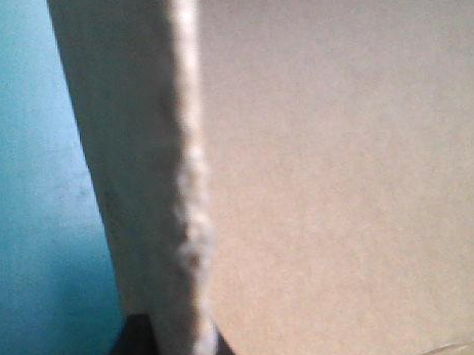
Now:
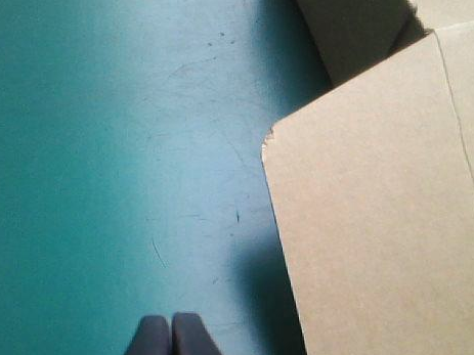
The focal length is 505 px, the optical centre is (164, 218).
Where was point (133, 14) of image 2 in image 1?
[34, 246]
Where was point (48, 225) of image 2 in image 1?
out of view
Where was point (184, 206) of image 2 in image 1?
out of view
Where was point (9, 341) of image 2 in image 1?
out of view
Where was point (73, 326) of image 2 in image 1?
out of view
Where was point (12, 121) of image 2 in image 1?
out of view
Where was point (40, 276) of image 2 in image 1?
out of view
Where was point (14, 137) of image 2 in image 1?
out of view
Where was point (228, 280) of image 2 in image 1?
out of view
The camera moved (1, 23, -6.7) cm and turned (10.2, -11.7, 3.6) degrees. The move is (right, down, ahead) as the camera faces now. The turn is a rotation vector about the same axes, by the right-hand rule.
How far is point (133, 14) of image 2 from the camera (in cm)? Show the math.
Same point in image 1: (34, 246)
Lens distortion: small
Without the rotation = (34, 246) rotated by (-10.2, 11.7, -3.6) degrees = (143, 341)
Disparity in y = 341 - 14 = 327 px
Pixels from centre = 341 - 218 = 123 px
Depth = (focal length * move down - pixels from centre * move ahead) / disparity = (505 * 23 - 123 * (-6.7)) / 327 = (11615 - (-824.1)) / 327 = 12439.1 / 327 = 38.0 cm
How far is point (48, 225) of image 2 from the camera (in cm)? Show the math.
Same point in image 1: out of view, so can't triangulate
Depth ~ 31.5 cm
